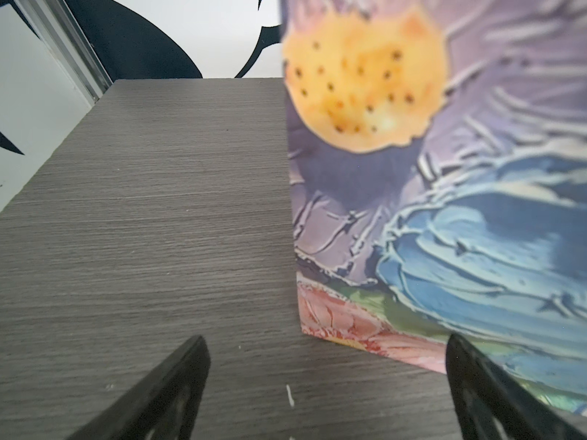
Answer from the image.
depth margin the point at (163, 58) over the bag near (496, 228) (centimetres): 33.5
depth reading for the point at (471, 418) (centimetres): 7.5
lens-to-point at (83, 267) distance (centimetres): 20.2
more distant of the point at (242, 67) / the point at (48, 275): point at (242, 67)
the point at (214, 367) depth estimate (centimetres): 15.5
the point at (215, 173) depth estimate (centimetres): 25.6
